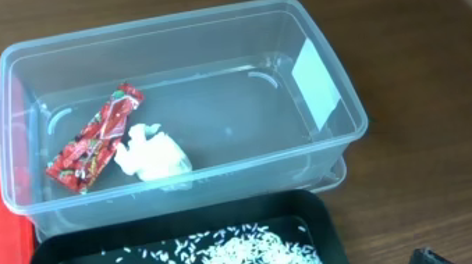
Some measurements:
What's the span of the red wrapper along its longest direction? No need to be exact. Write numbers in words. one hundred twenty-eight millimetres
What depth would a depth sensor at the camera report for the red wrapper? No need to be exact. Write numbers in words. four hundred sixty-two millimetres
